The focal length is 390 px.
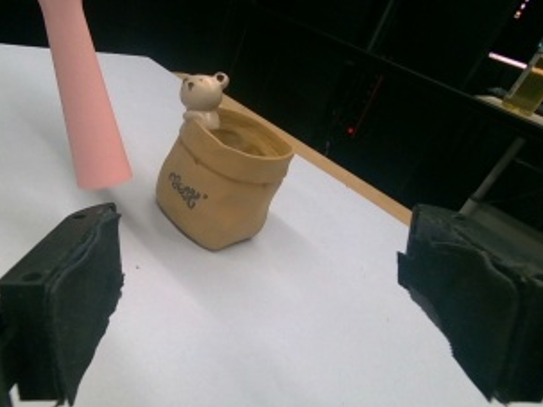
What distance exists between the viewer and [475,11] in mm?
1438

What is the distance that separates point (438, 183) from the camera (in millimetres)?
1646

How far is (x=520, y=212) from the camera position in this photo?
59.93 inches

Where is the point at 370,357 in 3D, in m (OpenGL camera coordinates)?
(0.058, -0.092, -0.240)

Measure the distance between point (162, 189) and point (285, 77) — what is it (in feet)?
5.097

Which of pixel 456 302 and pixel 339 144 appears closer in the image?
pixel 456 302

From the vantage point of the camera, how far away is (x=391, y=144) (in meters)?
1.782

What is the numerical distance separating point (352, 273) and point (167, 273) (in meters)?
0.147

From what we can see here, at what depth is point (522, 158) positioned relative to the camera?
57.85 inches

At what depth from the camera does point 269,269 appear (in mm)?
275

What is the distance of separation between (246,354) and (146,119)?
0.979 feet

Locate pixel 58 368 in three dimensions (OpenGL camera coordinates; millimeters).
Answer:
(-35, -27, -61)

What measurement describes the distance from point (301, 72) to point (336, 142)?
0.419 metres

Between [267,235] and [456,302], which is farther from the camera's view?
[267,235]

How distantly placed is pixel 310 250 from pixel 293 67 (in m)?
1.509

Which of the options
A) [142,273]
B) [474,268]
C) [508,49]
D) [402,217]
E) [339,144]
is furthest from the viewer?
[339,144]

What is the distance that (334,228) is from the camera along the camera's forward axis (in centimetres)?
36.1

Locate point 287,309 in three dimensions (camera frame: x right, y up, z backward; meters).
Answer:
(0.009, -0.066, -0.248)

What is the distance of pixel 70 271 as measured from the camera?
0.064m

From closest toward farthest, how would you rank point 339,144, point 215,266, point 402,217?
point 215,266, point 402,217, point 339,144

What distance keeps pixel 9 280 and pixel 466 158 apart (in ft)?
5.600

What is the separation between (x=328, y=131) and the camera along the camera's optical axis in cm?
182.8

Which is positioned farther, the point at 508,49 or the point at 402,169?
the point at 402,169
